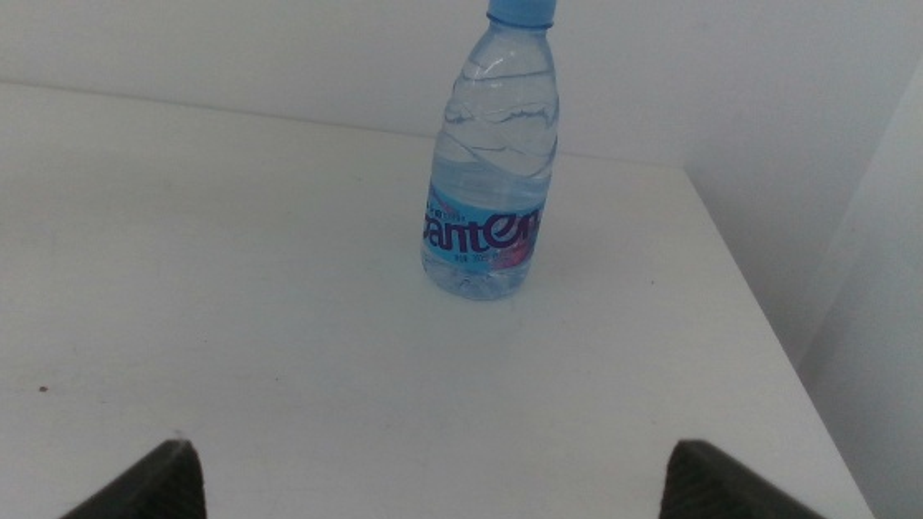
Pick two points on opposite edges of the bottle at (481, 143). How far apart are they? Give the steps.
Actual span: about 6.2 cm
Opposite edges: (439, 135), (552, 157)
Span in pixels = sqrt((552 - 439)^2 + (157 - 135)^2) = 115 px
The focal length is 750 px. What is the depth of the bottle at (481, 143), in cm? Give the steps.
Depth = focal length * actual span / span in pixels = 750 * 6.2 / 115 = 40.4 cm
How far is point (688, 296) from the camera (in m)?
0.461
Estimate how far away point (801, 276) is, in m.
0.692
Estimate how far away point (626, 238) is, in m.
0.516
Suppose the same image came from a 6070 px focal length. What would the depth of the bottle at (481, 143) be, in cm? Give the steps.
Depth = focal length * actual span / span in pixels = 6070 * 6.2 / 115 = 327.3 cm
